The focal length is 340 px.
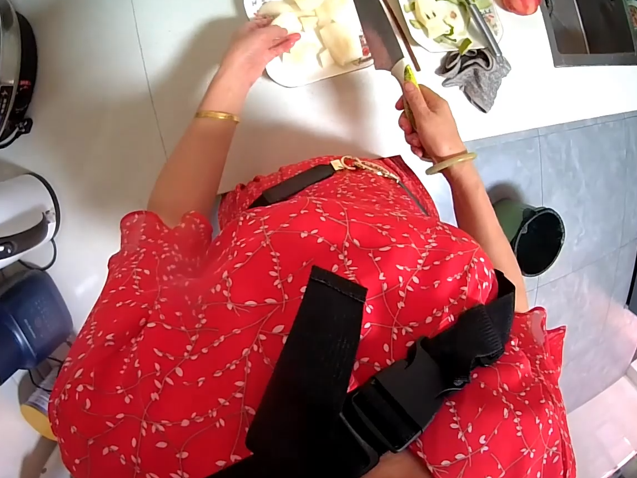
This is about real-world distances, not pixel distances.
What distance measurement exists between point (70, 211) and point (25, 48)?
380mm

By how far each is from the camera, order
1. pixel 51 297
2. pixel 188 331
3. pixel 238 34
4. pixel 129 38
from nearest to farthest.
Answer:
pixel 188 331 → pixel 238 34 → pixel 129 38 → pixel 51 297

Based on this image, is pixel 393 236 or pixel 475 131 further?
pixel 475 131

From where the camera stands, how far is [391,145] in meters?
0.57

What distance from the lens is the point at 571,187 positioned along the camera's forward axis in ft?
4.68

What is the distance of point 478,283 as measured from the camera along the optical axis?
0.21 metres

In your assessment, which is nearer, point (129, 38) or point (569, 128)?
point (129, 38)

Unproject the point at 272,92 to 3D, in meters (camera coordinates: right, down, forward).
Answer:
(-0.071, -0.236, 0.516)

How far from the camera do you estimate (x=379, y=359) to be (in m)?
0.17

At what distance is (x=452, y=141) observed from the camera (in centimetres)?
35.3

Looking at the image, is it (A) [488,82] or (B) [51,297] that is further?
(B) [51,297]

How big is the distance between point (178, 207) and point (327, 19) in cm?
36.0

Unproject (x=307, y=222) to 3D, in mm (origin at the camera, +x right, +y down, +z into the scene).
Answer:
(-7, -10, 214)

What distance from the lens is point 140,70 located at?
47.8 centimetres

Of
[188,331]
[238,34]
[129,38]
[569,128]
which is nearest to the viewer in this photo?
[188,331]

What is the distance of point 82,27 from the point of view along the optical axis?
43.9 centimetres

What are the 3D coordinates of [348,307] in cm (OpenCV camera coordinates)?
(1.5, 3.4, 16.5)

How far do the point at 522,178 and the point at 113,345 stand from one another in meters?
1.63

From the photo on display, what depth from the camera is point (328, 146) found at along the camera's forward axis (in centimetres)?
54.5

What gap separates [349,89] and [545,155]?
130.3cm

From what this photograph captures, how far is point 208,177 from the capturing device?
1.178 ft

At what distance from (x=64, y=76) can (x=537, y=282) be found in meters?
2.12

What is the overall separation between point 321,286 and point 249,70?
322 mm
